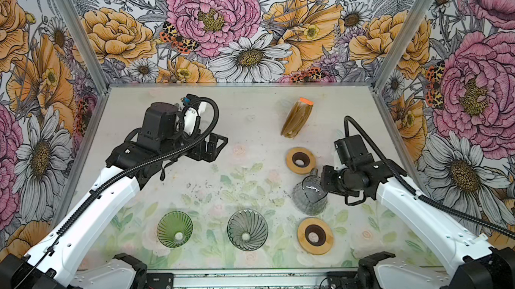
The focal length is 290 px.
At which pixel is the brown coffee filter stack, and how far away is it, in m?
(297, 116), 1.047 m
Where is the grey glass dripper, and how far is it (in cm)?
(248, 230), 83.0 cm
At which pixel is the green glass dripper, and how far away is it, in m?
(175, 229), 0.830 m
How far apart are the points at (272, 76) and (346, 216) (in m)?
0.636
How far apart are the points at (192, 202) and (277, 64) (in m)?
0.656
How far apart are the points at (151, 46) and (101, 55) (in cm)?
21.5
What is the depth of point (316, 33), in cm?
109.7
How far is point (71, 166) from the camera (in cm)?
104.0
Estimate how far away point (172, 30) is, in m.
1.087
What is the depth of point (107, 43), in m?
1.134
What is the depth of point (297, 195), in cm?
88.2
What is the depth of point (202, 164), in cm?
99.6
